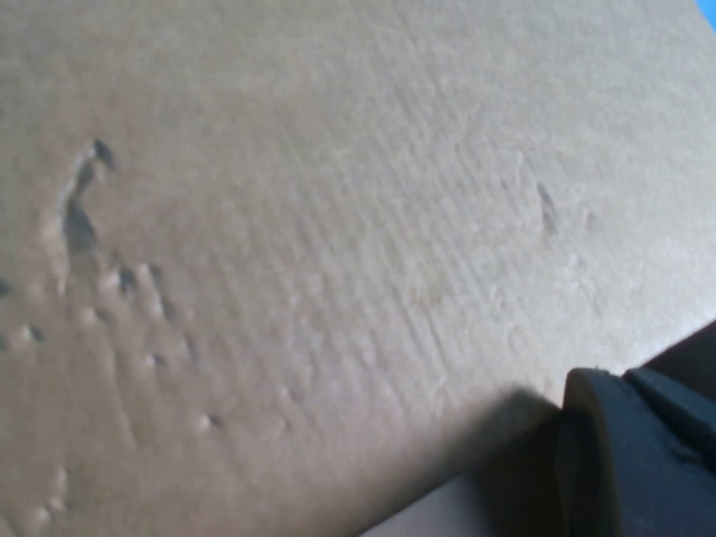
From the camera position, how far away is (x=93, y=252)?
7.9cm

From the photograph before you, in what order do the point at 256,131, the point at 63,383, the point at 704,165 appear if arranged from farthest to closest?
the point at 704,165 > the point at 256,131 > the point at 63,383

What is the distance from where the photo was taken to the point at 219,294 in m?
0.086

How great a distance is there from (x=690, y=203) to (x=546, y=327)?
71mm

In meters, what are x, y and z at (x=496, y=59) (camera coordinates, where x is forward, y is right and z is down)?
(0.144, 0.031, -0.046)

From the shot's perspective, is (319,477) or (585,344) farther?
(585,344)

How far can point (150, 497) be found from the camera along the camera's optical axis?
0.072 m

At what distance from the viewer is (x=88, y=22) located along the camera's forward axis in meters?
0.092

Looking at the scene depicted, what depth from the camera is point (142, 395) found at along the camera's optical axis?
0.250 ft

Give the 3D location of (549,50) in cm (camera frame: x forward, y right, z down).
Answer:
(15.8, 4.6, -5.2)

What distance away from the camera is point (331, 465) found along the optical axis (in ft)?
0.281

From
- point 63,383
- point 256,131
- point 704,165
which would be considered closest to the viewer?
point 63,383

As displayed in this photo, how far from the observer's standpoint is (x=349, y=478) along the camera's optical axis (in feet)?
0.283

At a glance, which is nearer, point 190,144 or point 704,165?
point 190,144

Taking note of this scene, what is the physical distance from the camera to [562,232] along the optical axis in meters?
0.131

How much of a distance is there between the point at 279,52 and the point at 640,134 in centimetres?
9.8

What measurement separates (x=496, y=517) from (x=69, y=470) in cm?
6.1

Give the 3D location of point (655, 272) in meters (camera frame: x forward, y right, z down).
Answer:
(0.142, 0.063, -0.001)

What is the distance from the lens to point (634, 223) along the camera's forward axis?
146mm

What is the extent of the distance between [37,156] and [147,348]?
2.6 cm

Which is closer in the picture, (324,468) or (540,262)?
(324,468)

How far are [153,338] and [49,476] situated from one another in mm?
18
